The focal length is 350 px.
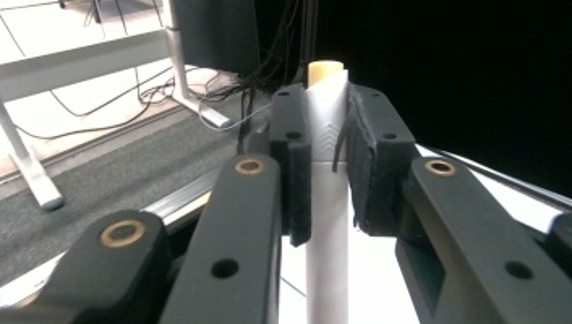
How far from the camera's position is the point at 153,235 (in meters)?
0.06

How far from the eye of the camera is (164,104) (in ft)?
6.16

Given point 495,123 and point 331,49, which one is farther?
point 331,49

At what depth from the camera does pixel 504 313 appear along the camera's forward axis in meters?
0.04

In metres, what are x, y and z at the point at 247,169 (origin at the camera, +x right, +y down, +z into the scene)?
(-0.009, 0.002, 0.078)

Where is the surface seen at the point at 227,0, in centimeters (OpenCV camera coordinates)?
(-26.9, -74.8, 160.3)

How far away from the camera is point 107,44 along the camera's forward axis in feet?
4.87

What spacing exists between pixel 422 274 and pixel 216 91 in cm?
202.9

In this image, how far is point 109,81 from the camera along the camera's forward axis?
2049 millimetres

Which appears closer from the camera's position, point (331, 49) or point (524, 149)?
point (524, 149)

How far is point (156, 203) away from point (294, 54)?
2.867ft

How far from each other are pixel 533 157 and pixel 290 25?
1062mm

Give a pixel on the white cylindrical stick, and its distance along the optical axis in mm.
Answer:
[328,198], 114 mm

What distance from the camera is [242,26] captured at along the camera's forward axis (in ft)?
5.44

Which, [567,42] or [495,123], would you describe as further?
[495,123]

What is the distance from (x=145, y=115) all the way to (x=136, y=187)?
1.787 ft

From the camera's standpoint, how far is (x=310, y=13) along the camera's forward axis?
133.0cm

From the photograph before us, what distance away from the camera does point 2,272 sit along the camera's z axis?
1.05 meters
